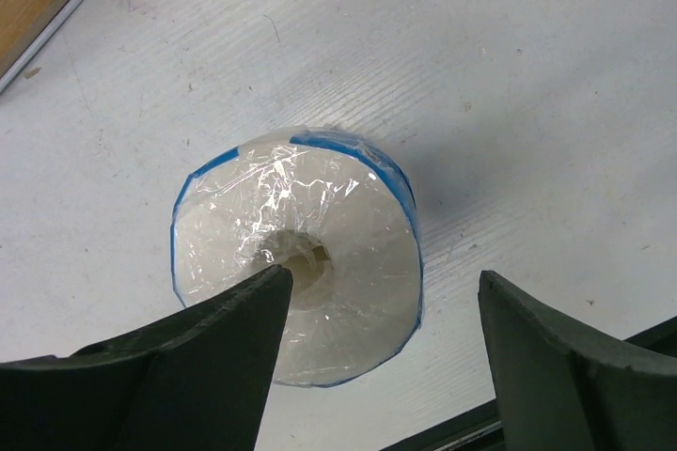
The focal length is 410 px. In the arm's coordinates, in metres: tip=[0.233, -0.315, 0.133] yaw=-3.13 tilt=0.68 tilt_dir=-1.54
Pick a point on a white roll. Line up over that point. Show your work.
White roll: pixel (300, 202)
Where the gripper would land: (385, 263)
Gap right in the image ≈ -0.033 m
Gap up in the image ≈ 0.025 m
Image right, in the arm's axes = (cos(yaw), sin(yaw)) = (cos(-3.13), sin(-3.13)) = (-1.000, -0.012)
Image up, in the arm's axes = (-sin(yaw), cos(yaw)) = (0.012, -1.000)
Move = gap right × image right + gap up × image up = -0.033 × (-1.000, -0.012) + 0.025 × (0.012, -1.000) = (0.033, -0.025) m
Target = tip + move = (0.233, -0.315) + (0.033, -0.025) = (0.266, -0.340) m
Length of the move = √(0.033² + (-0.025)²) = 0.041 m
Already lined up (within 0.02 m)? 0.041 ≥ 0.02, so no
